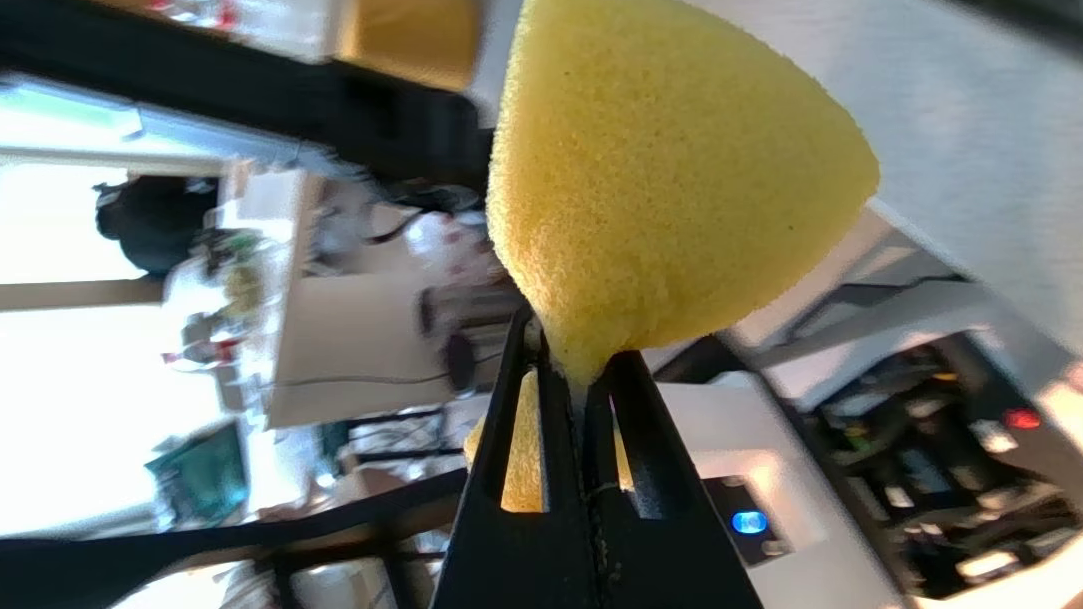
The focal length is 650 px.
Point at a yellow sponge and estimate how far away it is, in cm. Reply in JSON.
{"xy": [683, 168], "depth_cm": 9.1}
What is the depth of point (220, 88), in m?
0.435
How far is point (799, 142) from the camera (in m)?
0.093
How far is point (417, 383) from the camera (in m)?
1.901
